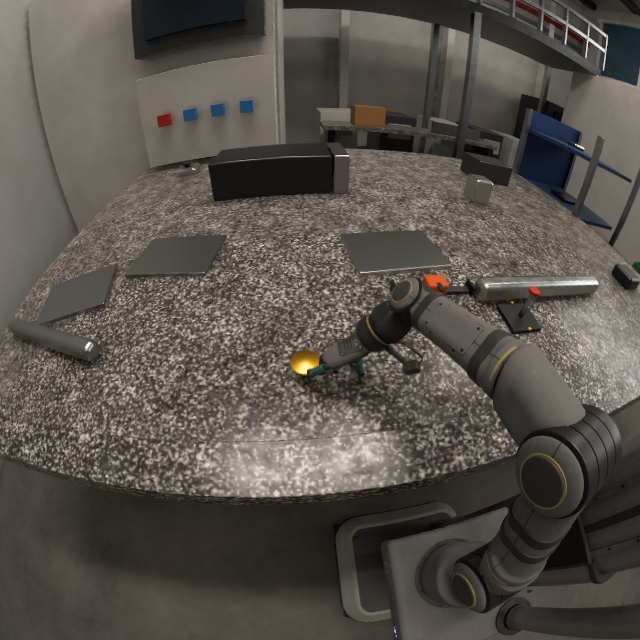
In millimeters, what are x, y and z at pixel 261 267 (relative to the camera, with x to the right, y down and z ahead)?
(-166, -149, 824)

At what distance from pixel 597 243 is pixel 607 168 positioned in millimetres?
703

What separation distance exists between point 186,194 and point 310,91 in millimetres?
4507

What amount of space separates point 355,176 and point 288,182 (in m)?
0.436

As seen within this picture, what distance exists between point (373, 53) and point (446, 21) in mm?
1585

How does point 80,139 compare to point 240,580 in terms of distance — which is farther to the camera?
point 80,139

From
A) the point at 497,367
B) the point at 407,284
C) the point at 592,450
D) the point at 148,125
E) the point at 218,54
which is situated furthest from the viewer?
the point at 148,125

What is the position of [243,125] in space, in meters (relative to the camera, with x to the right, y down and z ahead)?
(-0.483, -1.227, 1.553)

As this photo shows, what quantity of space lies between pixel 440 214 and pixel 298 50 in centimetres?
490.8

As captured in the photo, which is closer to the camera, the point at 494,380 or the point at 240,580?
the point at 494,380

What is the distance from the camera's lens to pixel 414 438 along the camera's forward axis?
1.375 feet

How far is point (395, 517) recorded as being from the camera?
0.877m

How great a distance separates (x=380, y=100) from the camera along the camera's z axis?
4346mm

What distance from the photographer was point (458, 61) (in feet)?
12.018

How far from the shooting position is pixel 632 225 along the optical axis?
230.9 cm

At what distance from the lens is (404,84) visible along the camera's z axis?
4.102 metres

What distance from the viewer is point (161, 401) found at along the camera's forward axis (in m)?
0.518

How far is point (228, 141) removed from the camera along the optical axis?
1616 mm

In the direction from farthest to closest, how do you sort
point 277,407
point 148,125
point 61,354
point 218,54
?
1. point 148,125
2. point 218,54
3. point 61,354
4. point 277,407

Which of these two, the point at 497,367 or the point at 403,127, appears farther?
the point at 403,127

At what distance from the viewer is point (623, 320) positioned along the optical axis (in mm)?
692

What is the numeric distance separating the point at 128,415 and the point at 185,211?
938mm

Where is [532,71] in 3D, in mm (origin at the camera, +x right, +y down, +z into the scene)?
(4509, -5273, 3521)
